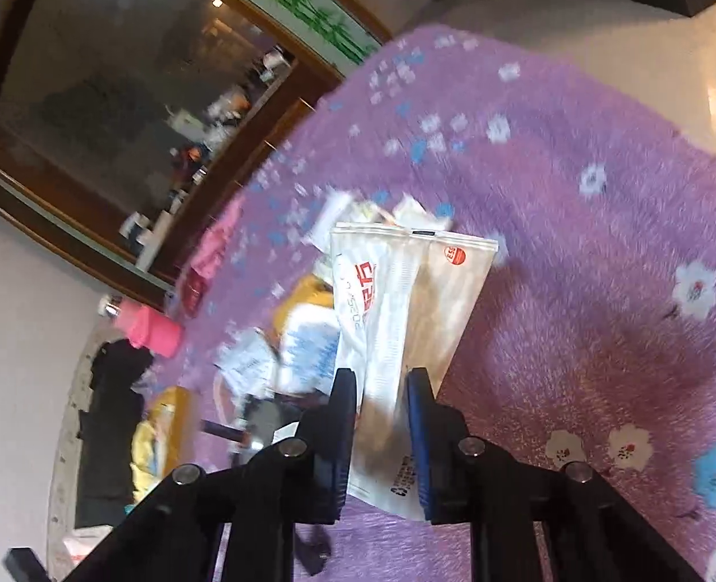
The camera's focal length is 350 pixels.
Quick one: depth of the spot at (373,105)? Use a full sentence.
From where the picture was taken, the spot at (373,105) is about 47 centimeters away.

Please determine whether the spot at (251,239) is closer to the camera than the spot at (193,461).
No.

What is the true 3D distance from the spot at (492,558) to the spot at (277,308)? Use a full sentence.
The distance of the spot at (492,558) from the spot at (277,308) is about 34 centimeters.

Which of the spot at (323,332) and the spot at (492,558) is the camera farther from? Use a full sentence.
Between the spot at (323,332) and the spot at (492,558), the object deeper in the scene is the spot at (323,332).

Report the depth value at the spot at (473,188). Use a full sentence.
Measured from the camera, the spot at (473,188) is 23 centimeters away.

What's the depth of the spot at (277,308) in this frame? Tell me briefly.
The depth of the spot at (277,308) is 37 centimeters.

need distance the spot at (251,239) to the spot at (323,332)
Use a full sentence.
The actual distance between the spot at (251,239) and the spot at (323,332) is close to 38 centimeters.

